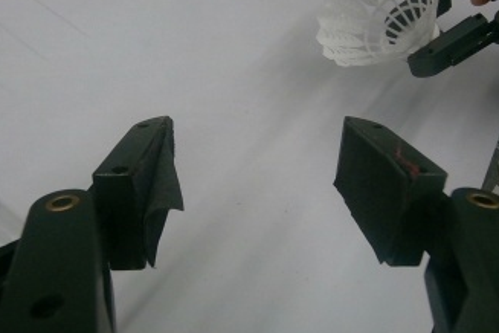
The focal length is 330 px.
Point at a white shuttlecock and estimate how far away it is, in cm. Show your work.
Pixel: (377, 17)
Endpoints: (319, 22), (434, 22)
Span in pixels = 434 − 319 = 115 px
Real span ≈ 6.3 cm
Distance from the camera = focal length × real span ÷ span in pixels = 330 × 6.3 ÷ 115 = 18.1 cm
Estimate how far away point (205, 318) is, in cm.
16.1
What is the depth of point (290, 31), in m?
0.260
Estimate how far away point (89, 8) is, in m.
0.232
